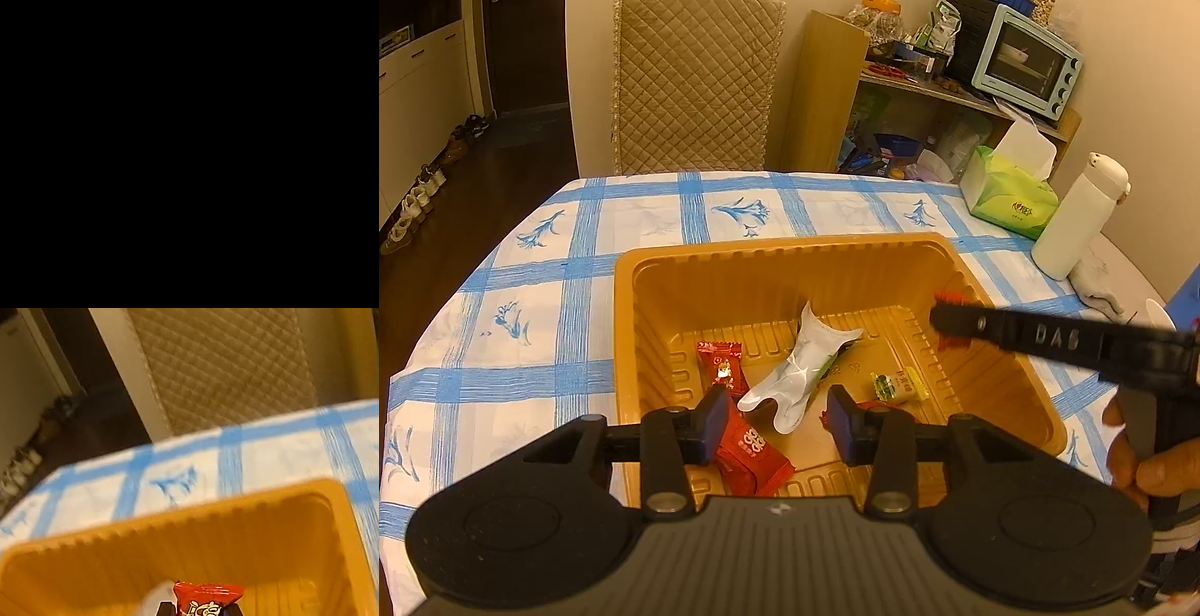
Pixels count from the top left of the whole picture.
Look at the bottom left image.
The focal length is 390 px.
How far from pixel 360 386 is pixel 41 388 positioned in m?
2.457

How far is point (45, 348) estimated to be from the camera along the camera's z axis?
9.400 feet

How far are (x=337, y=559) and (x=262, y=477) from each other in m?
0.172

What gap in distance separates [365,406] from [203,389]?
686 mm

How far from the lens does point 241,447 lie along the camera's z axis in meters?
0.417

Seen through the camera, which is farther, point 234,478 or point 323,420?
point 323,420

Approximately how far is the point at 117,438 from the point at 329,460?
2.083 meters

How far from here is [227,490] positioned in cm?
37.1

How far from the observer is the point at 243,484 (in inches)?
14.54

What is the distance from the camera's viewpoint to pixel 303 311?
109.2 cm

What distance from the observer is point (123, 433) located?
2.383m

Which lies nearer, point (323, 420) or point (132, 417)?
point (323, 420)

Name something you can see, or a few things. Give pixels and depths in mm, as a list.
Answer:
- chair (220,327): 971 mm

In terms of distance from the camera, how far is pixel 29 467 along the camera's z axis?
7.736 ft

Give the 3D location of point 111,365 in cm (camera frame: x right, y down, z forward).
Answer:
(-61.6, -77.8, 305.3)

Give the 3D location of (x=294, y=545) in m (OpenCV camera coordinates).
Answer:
(0.070, 0.054, 0.250)

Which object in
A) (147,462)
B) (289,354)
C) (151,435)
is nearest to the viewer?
(147,462)

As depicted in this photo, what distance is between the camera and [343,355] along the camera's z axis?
1121 mm
